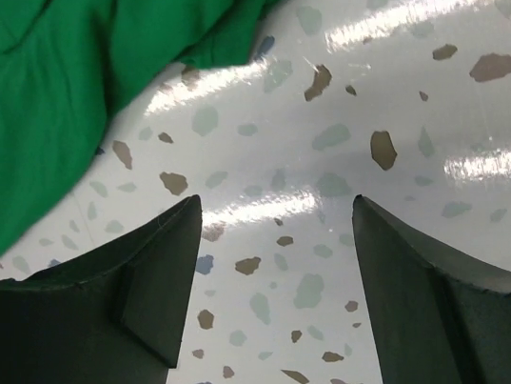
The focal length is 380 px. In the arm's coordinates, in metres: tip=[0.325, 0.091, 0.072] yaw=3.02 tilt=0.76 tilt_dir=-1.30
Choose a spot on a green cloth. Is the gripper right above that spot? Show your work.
Green cloth: at (50, 29)
Spot straight below the gripper: (314, 174)
Gap right in the picture ≈ -0.152 m
Gap up in the picture ≈ 0.080 m
Picture right, in the arm's axes = (cos(yaw), sin(yaw)) = (cos(3.02), sin(3.02)) = (-0.993, 0.121)
Picture up, in the arm's axes = (-sin(yaw), cos(yaw)) = (-0.121, -0.993)
Move = gap right × picture right + gap up × picture up = -0.152 × (-0.993, 0.121) + 0.080 × (-0.121, -0.993) = (0.141, -0.098) m
Goal = tip + move = (0.325, 0.091) + (0.141, -0.098) = (0.466, -0.007) m
Length of the move = √(0.141² + (-0.098)²) = 0.172 m
Lined up (within 0.02 m)? 0.172 ≥ 0.02, so no
